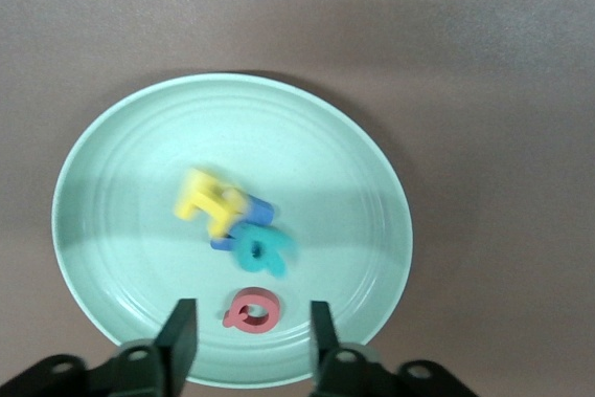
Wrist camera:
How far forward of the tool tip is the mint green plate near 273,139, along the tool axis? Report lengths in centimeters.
6.3
